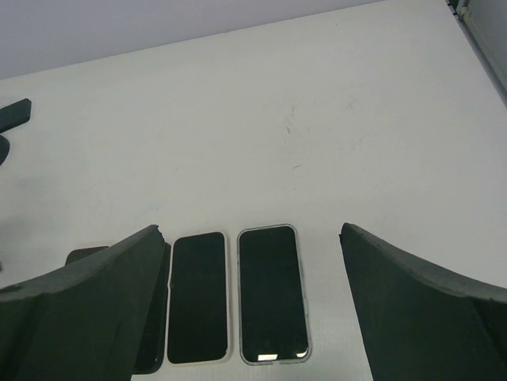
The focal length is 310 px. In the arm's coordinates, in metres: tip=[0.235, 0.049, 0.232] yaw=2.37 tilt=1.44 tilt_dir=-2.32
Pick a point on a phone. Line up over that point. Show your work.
Phone: pixel (273, 329)
Going straight down, the gripper lands at: (296, 313)
Gap right in the image ≈ -0.025 m
Gap up in the image ≈ -0.015 m
Image right, in the arm's axes = (cos(yaw), sin(yaw)) = (cos(2.37), sin(2.37)) = (-0.717, 0.697)
Image up, in the arm's axes = (-sin(yaw), cos(yaw)) = (-0.697, -0.717)
Move = gap right × image right + gap up × image up = -0.025 × (-0.717, 0.697) + (-0.015) × (-0.697, -0.717) = (0.028, -0.007) m
Goal = tip + move = (0.235, 0.049) + (0.028, -0.007) = (0.263, 0.042) m
Distance to move = √(0.028² + (-0.007)²) = 0.029 m
Lined up before moving (within 0.02 m)? 0.029 ≥ 0.02, so no
